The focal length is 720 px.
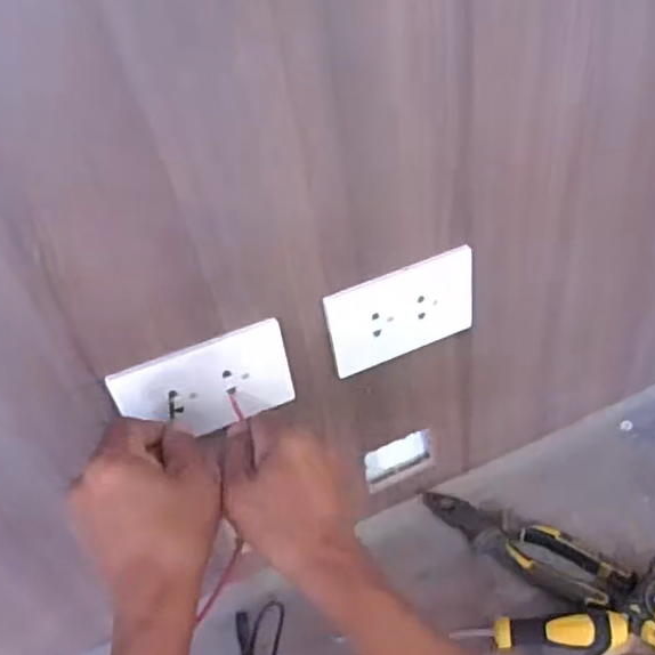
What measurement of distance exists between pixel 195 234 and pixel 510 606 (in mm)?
417

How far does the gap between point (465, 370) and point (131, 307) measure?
11.80 inches

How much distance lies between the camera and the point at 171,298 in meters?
0.47

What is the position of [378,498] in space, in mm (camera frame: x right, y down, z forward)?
(51, 169, 688)

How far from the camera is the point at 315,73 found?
1.417 feet

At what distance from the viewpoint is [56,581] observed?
22.38 inches

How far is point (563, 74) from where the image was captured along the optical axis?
0.49 m

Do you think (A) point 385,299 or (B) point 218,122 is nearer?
(B) point 218,122

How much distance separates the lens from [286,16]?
40.8cm

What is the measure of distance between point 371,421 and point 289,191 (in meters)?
0.24

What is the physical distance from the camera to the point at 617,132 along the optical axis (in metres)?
0.54

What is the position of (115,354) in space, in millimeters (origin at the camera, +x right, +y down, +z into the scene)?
(-134, 20, 477)

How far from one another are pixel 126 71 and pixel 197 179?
68 mm

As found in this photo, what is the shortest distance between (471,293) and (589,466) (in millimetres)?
274

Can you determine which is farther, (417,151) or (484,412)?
(484,412)

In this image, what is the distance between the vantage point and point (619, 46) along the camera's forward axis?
49.6 cm

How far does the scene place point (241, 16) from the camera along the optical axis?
0.40 m

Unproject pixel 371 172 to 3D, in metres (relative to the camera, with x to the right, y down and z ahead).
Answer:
(0.030, -0.098, 0.479)

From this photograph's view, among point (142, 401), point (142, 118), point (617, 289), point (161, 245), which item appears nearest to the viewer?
point (142, 118)

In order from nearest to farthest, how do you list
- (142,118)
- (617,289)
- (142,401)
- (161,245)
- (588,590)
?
(142,118) < (161,245) < (142,401) < (588,590) < (617,289)

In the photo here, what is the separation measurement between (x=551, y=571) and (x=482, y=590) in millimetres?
66

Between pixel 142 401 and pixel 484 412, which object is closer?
pixel 142 401

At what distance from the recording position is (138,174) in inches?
16.61
